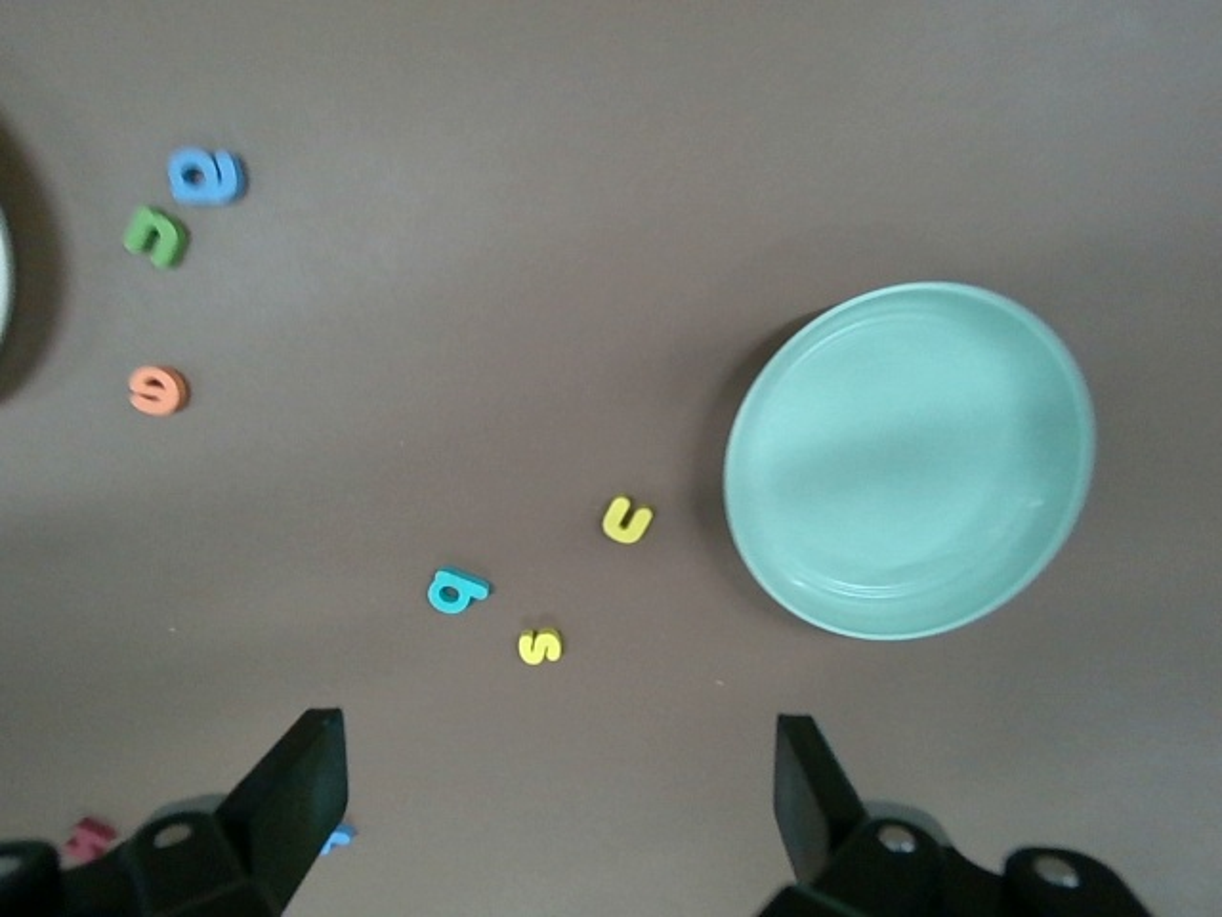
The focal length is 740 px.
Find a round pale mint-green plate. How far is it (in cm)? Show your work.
Location: (909, 457)
Edges: (774, 597), (1045, 325)
Apparent size = sqrt((1045 - 774)**2 + (597 - 325)**2) = 384 px
Actual size ~ 19.9 cm
Distance = focal length * actual size / apparent size = 740 * 19.9 / 384 = 38.3 cm
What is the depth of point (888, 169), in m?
0.376
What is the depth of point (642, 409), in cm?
40.7
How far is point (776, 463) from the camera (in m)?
0.411
